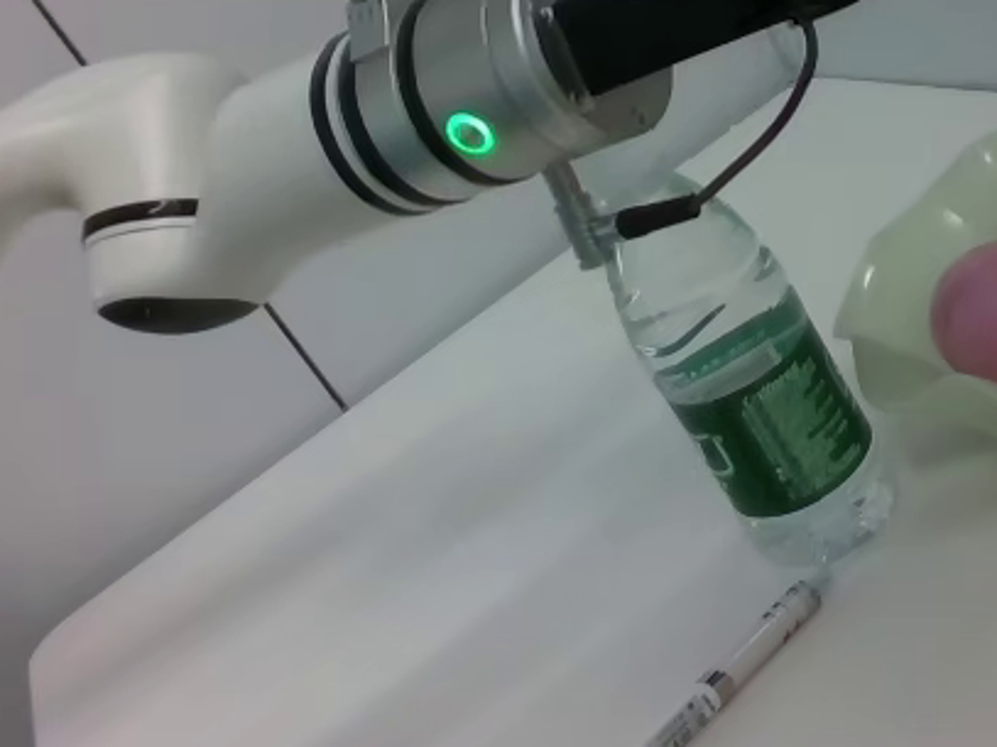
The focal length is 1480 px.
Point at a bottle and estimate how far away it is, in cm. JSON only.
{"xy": [731, 349], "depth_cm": 50.0}
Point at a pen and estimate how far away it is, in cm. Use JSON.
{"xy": [785, 618], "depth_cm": 51.0}
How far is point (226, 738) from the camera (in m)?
0.646
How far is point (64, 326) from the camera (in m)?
0.847
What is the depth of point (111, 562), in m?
0.876
